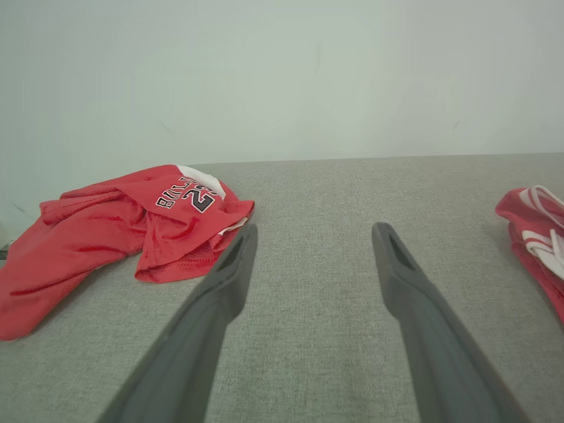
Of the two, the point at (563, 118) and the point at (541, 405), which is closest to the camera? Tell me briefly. The point at (541, 405) sits closer.
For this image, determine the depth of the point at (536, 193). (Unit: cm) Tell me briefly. That's 18.8cm.
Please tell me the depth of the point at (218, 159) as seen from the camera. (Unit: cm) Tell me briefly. 62.4cm from the camera.
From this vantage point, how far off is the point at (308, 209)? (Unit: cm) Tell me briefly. Its depth is about 29.4cm.
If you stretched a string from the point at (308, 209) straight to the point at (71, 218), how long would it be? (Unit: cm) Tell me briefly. Straight line: 22.1cm.
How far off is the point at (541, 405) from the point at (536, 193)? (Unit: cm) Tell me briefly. 14.3cm
